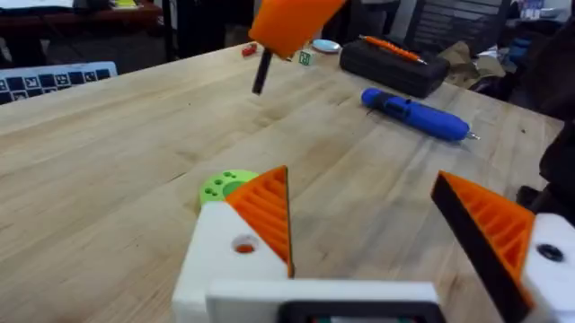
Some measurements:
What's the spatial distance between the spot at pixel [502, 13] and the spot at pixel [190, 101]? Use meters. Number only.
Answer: 1.691
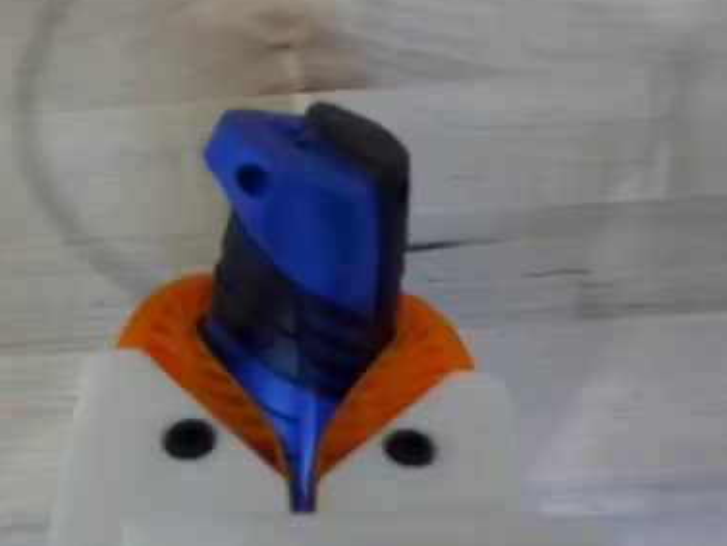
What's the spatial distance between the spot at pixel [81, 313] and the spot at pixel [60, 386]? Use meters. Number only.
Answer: 0.034
